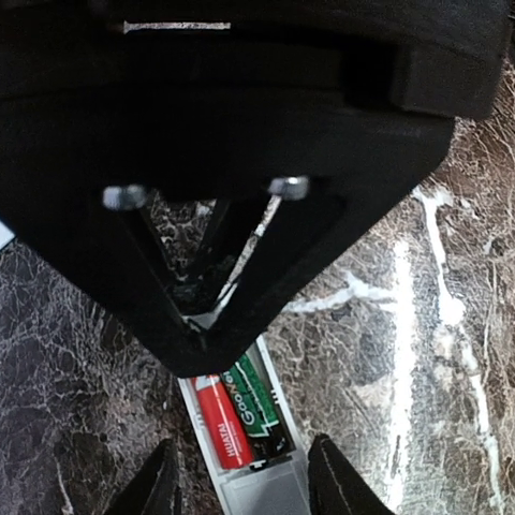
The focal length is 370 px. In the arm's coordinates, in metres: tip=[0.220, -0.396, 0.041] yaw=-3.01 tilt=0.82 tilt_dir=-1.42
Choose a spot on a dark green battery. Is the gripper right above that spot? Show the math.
Dark green battery: pixel (251, 399)
Where the gripper would land: (246, 451)
Offset right in the image ≈ 0.002 m
Offset up in the image ≈ 0.016 m
Image right, in the arm's axes = (cos(yaw), sin(yaw)) = (cos(-3.01), sin(-3.01)) = (-0.991, -0.131)
Image up, in the arm's axes = (-sin(yaw), cos(yaw)) = (0.131, -0.991)
Move = offset right × image right + offset up × image up = 0.002 × (-0.991, -0.131) + 0.016 × (0.131, -0.991) = (0.000, -0.016) m
Target = tip + move = (0.220, -0.396) + (0.000, -0.016) = (0.220, -0.412) m
Length of the move = √(0.000² + (-0.016)²) = 0.016 m
Lined up (within 0.02 m)? 0.016 < 0.02, so yes
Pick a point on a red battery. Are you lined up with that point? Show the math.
Red battery: pixel (227, 435)
Where the gripper would land: (246, 451)
Offset right in the image ≈ -0.005 m
Offset up in the image ≈ 0.006 m
Image right, in the arm's axes = (cos(yaw), sin(yaw)) = (cos(-3.01), sin(-3.01)) = (-0.991, -0.131)
Image up, in the arm's axes = (-sin(yaw), cos(yaw)) = (0.131, -0.991)
Move = offset right × image right + offset up × image up = -0.005 × (-0.991, -0.131) + 0.006 × (0.131, -0.991) = (0.006, -0.005) m
Target = tip + move = (0.220, -0.396) + (0.006, -0.005) = (0.226, -0.401) m
Length of the move = √(0.006² + (-0.005)²) = 0.008 m
Lined up (within 0.02 m)? 0.008 < 0.02, so yes
